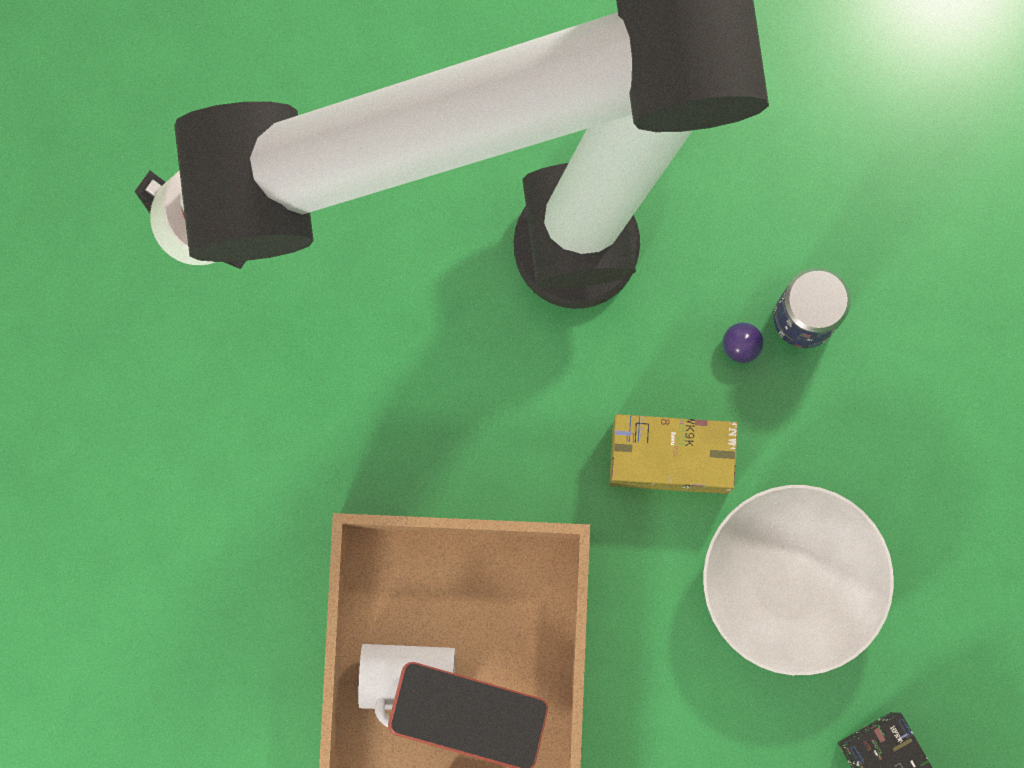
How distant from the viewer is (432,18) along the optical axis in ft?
8.65

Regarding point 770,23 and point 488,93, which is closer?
point 488,93

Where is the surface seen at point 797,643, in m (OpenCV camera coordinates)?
(0.293, 0.266, 2.537)

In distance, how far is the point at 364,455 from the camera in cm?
257.7

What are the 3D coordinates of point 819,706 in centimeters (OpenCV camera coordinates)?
(31.7, 33.2, 254.3)

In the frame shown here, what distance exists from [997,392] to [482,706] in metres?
0.63

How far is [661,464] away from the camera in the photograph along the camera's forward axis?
2.50 m

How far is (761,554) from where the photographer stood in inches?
100.70

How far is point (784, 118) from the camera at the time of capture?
8.599 feet

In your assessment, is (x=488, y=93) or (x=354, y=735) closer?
(x=488, y=93)

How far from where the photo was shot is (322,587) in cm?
256.0

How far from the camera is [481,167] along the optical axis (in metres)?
2.62

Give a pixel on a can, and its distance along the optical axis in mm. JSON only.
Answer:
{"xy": [812, 307], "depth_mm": 2472}

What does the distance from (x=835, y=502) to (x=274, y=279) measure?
2.066 feet

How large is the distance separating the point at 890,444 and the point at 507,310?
424 millimetres

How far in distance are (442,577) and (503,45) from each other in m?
0.57

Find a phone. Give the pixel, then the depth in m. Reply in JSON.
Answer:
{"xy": [468, 716], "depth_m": 2.468}

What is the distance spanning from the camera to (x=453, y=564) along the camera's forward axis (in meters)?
2.56
